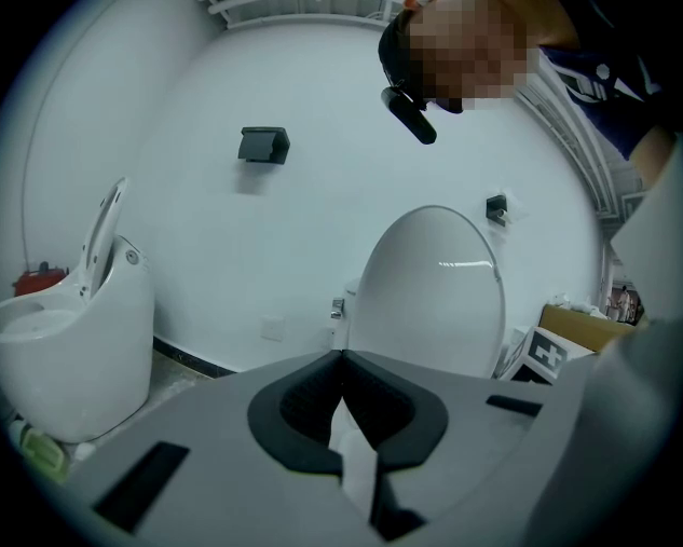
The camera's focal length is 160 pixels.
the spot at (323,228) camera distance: 62 centimeters
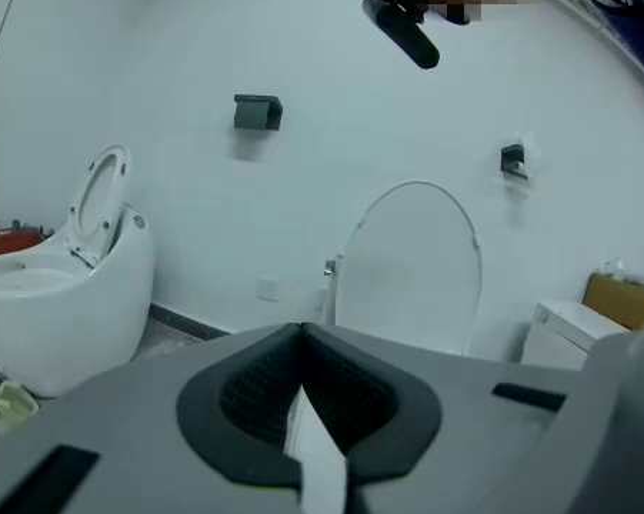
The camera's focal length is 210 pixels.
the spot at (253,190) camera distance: 85 centimeters
